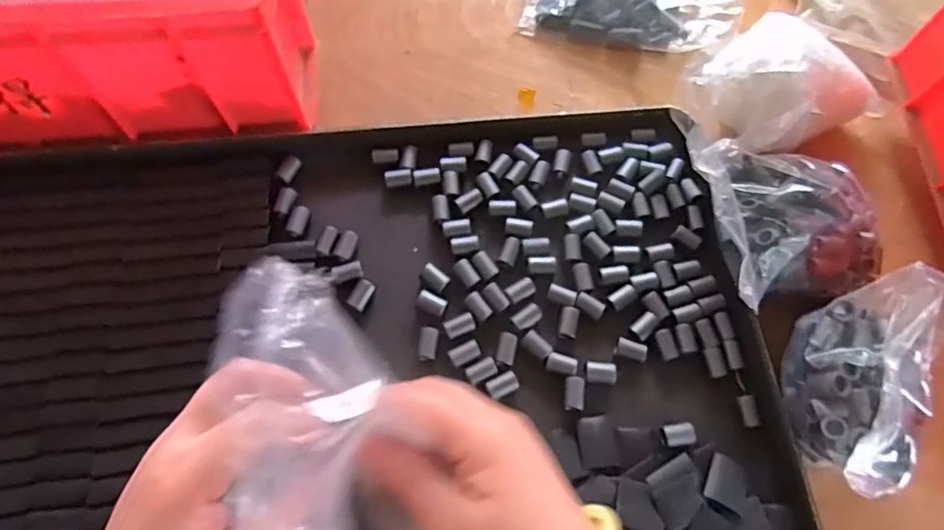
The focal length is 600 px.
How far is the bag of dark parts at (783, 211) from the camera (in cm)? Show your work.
Edge pixels: (693, 132), (876, 275)
Physical size ≈ 16.5 cm
Size in the image = sqrt((876 - 693)^2 + (275 - 132)^2) = 232 px
Distance from the camera = focal length * physical size / size in the image = 600 * 16.5 / 232 = 42.7 cm
